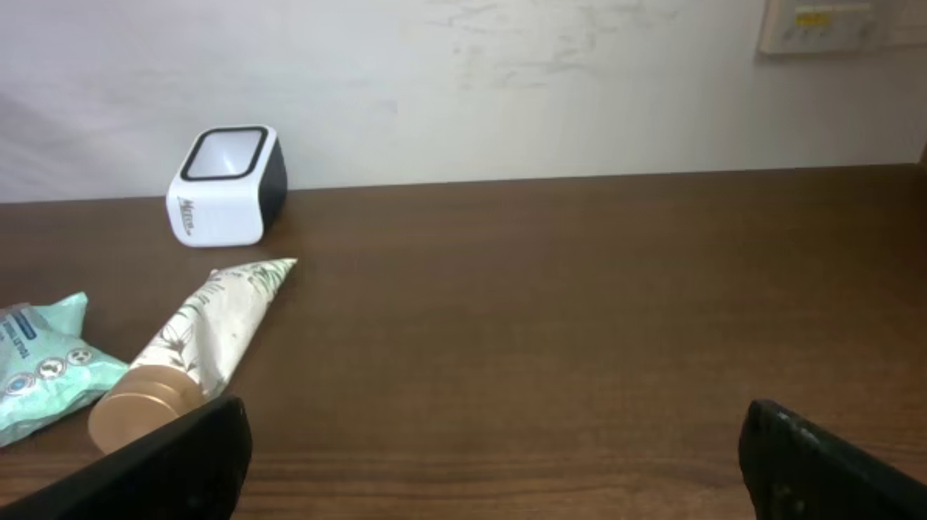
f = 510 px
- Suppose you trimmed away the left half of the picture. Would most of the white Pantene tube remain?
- no
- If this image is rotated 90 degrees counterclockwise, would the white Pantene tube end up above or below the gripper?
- below
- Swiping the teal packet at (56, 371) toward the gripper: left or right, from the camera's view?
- right
